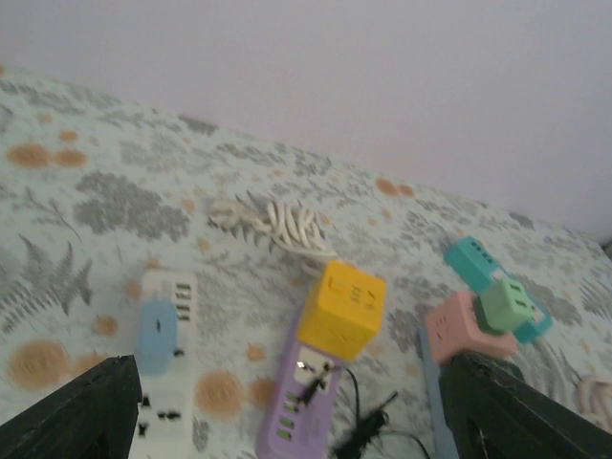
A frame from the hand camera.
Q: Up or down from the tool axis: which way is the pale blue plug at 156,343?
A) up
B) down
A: B
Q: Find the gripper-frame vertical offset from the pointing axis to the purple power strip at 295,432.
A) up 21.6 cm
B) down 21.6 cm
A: B
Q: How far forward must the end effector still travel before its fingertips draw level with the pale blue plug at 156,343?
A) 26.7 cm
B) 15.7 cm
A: B
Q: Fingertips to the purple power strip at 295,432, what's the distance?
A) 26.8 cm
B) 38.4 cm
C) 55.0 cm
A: A
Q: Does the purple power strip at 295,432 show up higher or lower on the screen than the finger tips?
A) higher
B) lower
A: B
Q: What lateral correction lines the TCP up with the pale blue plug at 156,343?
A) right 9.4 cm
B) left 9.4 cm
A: B
